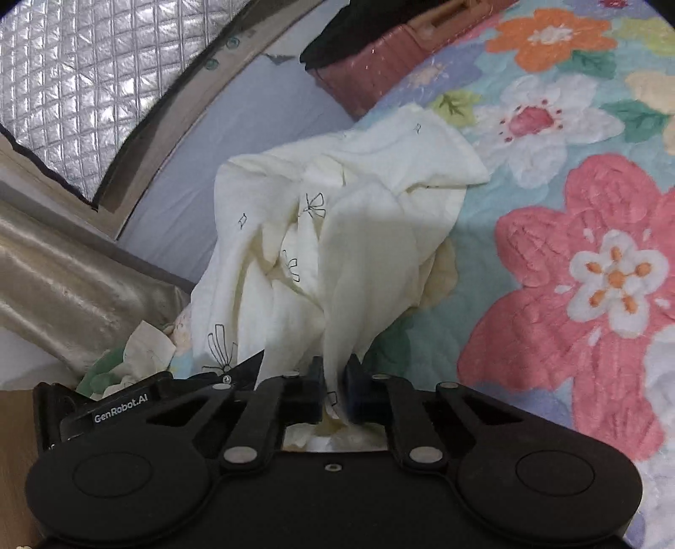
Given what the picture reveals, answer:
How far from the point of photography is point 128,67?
1.510 ft

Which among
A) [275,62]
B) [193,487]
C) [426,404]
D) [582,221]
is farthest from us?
[275,62]

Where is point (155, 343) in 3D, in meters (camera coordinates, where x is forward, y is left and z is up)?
(0.448, 0.281, -0.076)

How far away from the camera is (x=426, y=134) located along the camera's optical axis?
0.670ft

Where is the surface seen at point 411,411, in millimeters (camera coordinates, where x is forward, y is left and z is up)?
(76, -21, -29)

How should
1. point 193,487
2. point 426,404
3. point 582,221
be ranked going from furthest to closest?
point 582,221 > point 426,404 > point 193,487

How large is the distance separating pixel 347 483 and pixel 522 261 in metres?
0.150

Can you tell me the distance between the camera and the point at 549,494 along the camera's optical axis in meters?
0.038

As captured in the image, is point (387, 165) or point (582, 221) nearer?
point (582, 221)

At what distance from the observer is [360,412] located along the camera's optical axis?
9.4 cm

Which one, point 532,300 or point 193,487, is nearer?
point 193,487

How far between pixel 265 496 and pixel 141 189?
82.6 centimetres

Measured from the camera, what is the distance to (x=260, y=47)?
1.724ft

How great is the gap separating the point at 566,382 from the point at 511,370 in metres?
0.029

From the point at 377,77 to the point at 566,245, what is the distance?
38.2 centimetres

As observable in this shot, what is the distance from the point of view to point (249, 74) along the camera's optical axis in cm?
56.2

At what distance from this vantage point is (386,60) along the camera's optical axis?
0.359 meters

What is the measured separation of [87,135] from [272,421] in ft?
2.710

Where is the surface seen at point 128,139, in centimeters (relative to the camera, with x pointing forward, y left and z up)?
(55.1, 46.4, 35.8)

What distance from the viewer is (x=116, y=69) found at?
454 mm

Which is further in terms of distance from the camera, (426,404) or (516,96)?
(516,96)

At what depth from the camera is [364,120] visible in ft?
1.181

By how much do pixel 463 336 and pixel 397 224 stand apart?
0.226ft
